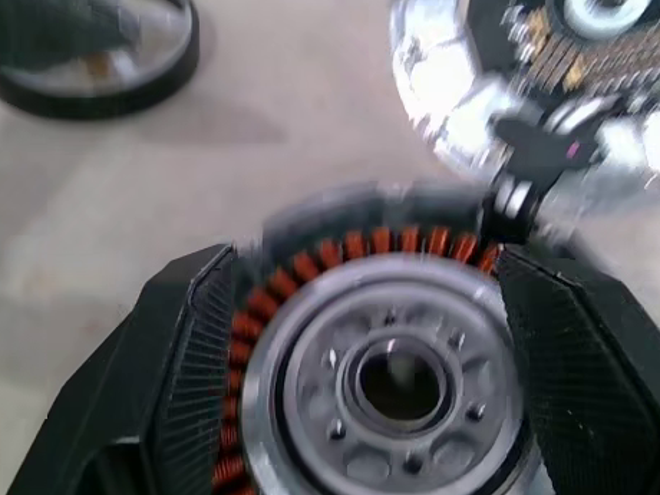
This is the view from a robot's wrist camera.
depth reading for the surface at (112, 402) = 6.3 cm
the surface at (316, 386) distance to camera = 10.9 cm
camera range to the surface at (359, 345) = 11.2 cm
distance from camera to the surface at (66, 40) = 10.4 cm
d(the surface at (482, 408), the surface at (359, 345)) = 2.5 cm
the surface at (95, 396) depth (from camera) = 6.5 cm
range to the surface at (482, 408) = 10.2 cm
